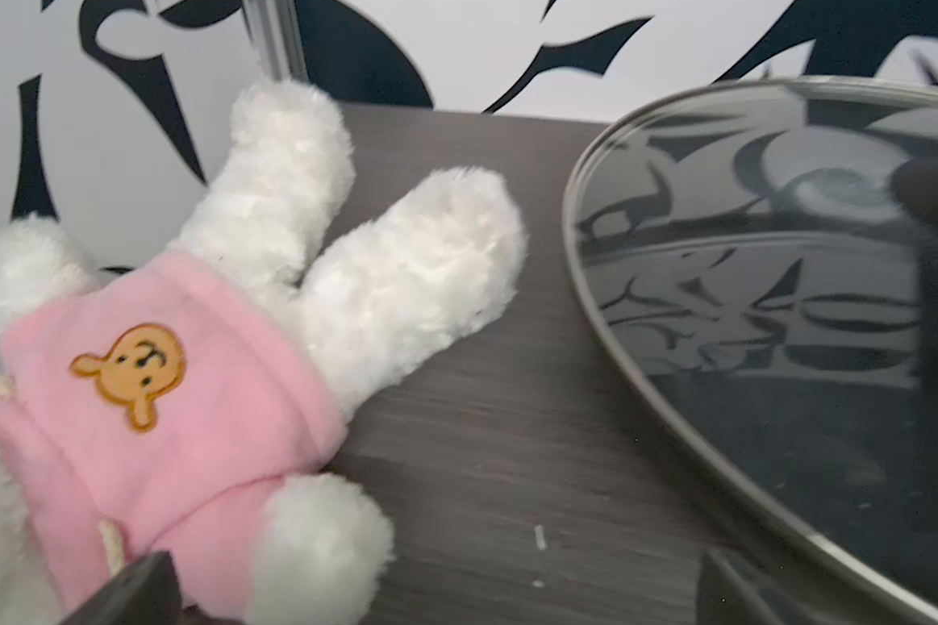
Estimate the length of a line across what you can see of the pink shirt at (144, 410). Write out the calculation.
Physical size ≈ 11.9 cm
Endpoints: (75, 297), (248, 580)
Apparent size = √((248 - 75)² + (580 - 297)²) = 332 px
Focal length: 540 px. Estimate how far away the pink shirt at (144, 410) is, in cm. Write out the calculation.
Depth = focal length · physical size / apparent size = 540 · 11.9 / 332 = 19.4 cm
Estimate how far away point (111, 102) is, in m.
0.38
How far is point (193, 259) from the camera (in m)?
0.22
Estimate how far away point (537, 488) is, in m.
0.25
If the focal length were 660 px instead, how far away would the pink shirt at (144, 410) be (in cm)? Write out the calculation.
Depth = focal length · physical size / apparent size = 660 · 11.9 / 332 = 23.7 cm
